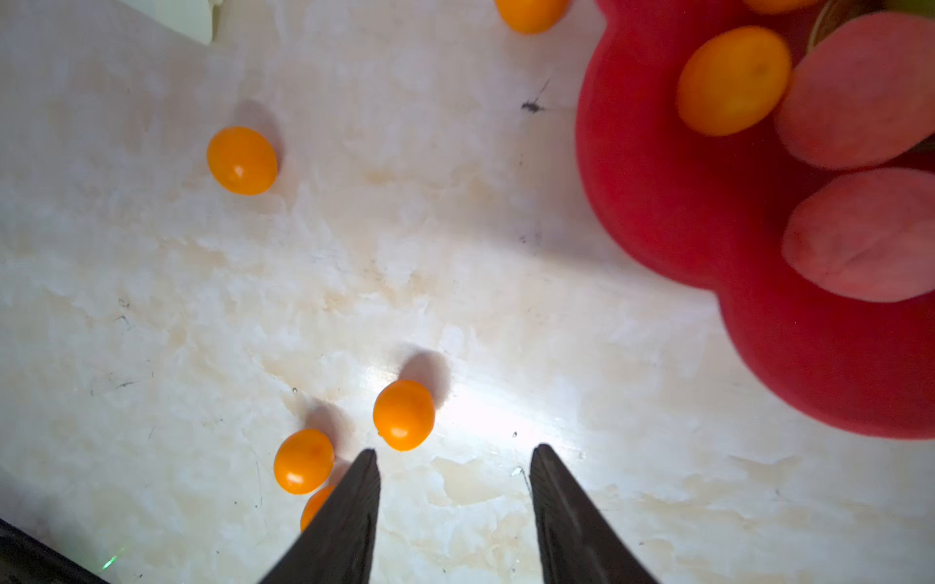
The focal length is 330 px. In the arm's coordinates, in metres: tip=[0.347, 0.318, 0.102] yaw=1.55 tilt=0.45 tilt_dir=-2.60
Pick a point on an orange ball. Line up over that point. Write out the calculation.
Orange ball: at (303, 463)
Spot straight below the gripper: (491, 362)
Gap right in the image ≈ -0.102 m
Gap up in the image ≈ -0.055 m
Image right, in the arm's axes = (cos(yaw), sin(yaw)) = (cos(1.55), sin(1.55)) = (0.021, 1.000)
Image up, in the arm's axes = (-sin(yaw), cos(yaw)) = (-1.000, 0.021)
Move = gap right · image right + gap up · image up = -0.102 · (0.021, 1.000) + (-0.055) · (-1.000, 0.021) = (0.053, -0.103) m
Goal = tip + move = (0.347, 0.318) + (0.053, -0.103) = (0.400, 0.215) m
Distance to move = √(0.053² + (-0.103)²) = 0.116 m
Lined up already (within 0.02 m)? 0.116 ≥ 0.02, so no
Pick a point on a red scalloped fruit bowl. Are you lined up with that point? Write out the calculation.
Red scalloped fruit bowl: at (696, 199)
Spot straight below the gripper: (491, 362)
Gap right in the image ≈ 0.082 m
Gap up in the image ≈ 0.075 m
Image right, in the arm's axes = (cos(yaw), sin(yaw)) = (cos(1.55), sin(1.55)) = (0.021, 1.000)
Image up, in the arm's axes = (-sin(yaw), cos(yaw)) = (-1.000, 0.021)
Move = gap right · image right + gap up · image up = 0.082 · (0.021, 1.000) + 0.075 · (-1.000, 0.021) = (-0.073, 0.084) m
Goal = tip + move = (0.347, 0.318) + (-0.073, 0.084) = (0.274, 0.402) m
Distance to move = √((-0.073)² + 0.084²) = 0.111 m
Lined up (within 0.02 m)? 0.111 ≥ 0.02, so no
